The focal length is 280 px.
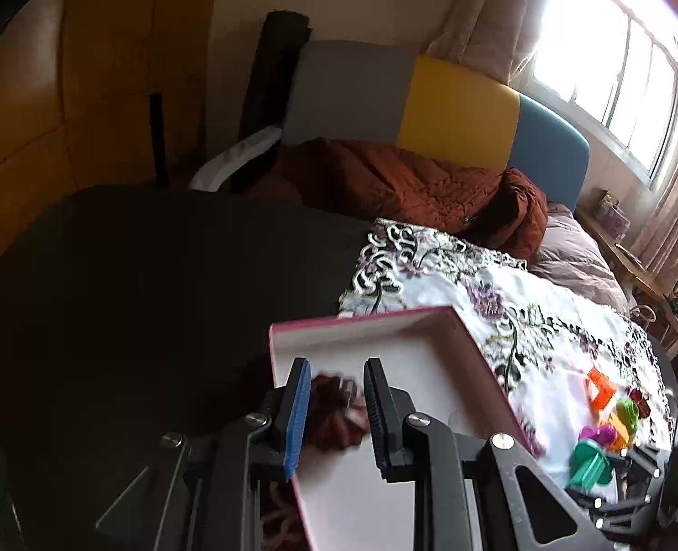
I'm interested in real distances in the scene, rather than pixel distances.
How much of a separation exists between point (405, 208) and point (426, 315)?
34.7 centimetres

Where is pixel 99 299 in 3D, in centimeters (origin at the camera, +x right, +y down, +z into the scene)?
(-28.1, 2.4, 24.0)

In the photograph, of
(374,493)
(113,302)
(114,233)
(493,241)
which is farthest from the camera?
(493,241)

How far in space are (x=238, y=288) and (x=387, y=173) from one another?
48.8 centimetres

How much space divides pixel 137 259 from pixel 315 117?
0.720 m

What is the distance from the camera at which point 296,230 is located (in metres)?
0.380

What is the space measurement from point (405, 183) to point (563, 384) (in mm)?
537

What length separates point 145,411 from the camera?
172mm

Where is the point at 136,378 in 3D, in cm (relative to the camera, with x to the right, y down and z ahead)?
(-18.1, 9.0, 19.0)

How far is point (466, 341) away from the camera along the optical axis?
25.1cm

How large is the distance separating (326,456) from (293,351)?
0.097 m

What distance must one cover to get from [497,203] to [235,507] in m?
0.742

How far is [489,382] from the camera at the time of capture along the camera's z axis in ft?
0.715

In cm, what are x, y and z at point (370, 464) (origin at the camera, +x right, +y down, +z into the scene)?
(2.4, 14.2, 17.6)

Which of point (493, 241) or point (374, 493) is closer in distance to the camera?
point (374, 493)

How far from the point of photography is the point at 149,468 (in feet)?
0.151

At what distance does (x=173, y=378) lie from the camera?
0.201 metres

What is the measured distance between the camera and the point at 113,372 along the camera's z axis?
18.8cm

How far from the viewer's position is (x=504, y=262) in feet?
1.416

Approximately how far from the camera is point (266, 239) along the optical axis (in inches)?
14.06

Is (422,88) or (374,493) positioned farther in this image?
(422,88)

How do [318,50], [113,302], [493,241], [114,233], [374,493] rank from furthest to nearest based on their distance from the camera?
[318,50] → [493,241] → [114,233] → [113,302] → [374,493]

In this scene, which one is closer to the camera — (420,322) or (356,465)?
(356,465)
